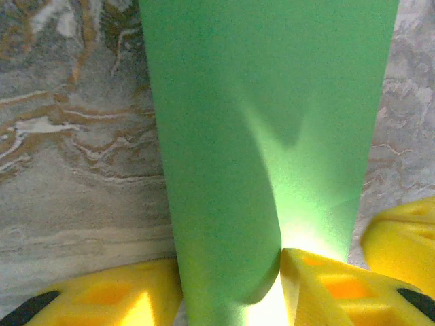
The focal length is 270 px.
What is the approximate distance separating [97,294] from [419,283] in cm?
8.7

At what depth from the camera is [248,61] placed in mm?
67

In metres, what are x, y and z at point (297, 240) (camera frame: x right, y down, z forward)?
(0.029, 0.029, 0.102)

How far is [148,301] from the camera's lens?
6.8cm

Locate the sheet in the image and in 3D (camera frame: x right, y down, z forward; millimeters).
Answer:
(231, 171), at (3, 2, 74)

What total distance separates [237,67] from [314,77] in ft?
0.092

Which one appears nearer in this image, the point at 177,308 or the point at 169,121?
the point at 169,121

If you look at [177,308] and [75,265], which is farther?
[177,308]

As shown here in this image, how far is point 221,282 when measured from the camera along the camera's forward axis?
0.084m

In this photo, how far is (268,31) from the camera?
0.067m

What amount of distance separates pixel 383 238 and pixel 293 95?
53 mm

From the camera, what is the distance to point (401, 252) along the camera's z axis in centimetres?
7.7

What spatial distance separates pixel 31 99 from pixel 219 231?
0.185 feet

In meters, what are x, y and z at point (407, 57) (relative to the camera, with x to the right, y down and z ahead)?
(0.072, -0.041, 0.102)

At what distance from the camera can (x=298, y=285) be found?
0.072m

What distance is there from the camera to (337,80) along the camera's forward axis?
0.086 meters

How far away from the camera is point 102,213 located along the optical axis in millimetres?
71
